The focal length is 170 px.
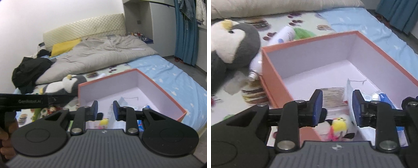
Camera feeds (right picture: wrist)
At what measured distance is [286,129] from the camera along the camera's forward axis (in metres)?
0.078

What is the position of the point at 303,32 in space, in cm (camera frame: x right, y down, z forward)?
(-4.4, -19.4, 63.7)

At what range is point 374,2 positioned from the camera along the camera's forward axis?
217.6 centimetres

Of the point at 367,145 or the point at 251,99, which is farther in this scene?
the point at 251,99

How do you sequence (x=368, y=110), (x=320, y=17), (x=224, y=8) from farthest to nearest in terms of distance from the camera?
(x=320, y=17) → (x=224, y=8) → (x=368, y=110)

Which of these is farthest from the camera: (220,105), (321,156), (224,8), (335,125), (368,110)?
(224,8)

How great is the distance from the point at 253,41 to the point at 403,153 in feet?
1.419

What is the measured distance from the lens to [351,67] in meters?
0.560

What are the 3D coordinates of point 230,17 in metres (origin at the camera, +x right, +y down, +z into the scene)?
(-0.322, -0.231, 0.557)

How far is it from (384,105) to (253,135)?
76mm

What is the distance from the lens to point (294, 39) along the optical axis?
561 millimetres

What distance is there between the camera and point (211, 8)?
1.616 ft

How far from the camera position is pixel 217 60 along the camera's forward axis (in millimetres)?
370

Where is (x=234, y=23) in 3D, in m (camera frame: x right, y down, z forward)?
(-0.226, -0.155, 0.420)

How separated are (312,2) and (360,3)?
0.417 metres

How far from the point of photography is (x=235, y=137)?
0.224 ft

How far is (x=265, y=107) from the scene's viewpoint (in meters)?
0.103

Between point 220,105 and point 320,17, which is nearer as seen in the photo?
point 220,105

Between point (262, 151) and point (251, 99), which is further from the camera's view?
point (251, 99)

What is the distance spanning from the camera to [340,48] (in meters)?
0.522

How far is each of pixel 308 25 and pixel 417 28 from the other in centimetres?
206.9

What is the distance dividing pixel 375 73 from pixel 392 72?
0.202ft

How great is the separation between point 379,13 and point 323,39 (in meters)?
2.267
